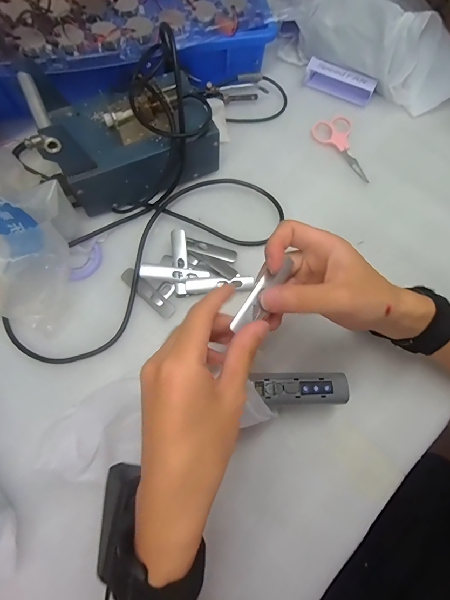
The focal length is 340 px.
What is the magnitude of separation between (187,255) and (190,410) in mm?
242

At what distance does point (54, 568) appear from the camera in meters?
0.30

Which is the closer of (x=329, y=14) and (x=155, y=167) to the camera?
(x=155, y=167)

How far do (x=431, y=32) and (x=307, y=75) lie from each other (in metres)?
0.16

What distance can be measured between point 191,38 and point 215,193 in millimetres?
190

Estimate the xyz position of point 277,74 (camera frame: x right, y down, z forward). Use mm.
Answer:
(80, -349, 523)

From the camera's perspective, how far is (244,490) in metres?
0.32

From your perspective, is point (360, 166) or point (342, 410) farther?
point (360, 166)

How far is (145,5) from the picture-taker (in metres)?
0.42

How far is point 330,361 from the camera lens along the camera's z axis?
1.229 feet

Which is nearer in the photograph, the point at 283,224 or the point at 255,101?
the point at 283,224

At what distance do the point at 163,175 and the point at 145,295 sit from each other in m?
0.15

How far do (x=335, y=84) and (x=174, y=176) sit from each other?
28.5 cm

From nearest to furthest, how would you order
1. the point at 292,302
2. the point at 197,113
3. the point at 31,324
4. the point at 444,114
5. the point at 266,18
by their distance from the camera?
the point at 292,302, the point at 31,324, the point at 197,113, the point at 266,18, the point at 444,114

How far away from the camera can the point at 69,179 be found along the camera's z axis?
14.18 inches

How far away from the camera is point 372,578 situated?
0.43m

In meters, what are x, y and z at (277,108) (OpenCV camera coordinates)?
(0.077, -0.283, 0.499)

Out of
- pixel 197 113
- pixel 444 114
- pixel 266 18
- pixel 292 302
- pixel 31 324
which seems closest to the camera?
pixel 292 302

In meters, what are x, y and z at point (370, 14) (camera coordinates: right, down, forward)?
(0.192, -0.377, 0.447)

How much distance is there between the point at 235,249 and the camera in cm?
41.2

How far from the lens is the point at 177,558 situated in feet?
0.61

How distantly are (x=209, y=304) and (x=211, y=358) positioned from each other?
60 mm

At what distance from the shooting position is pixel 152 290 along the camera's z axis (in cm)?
39.0
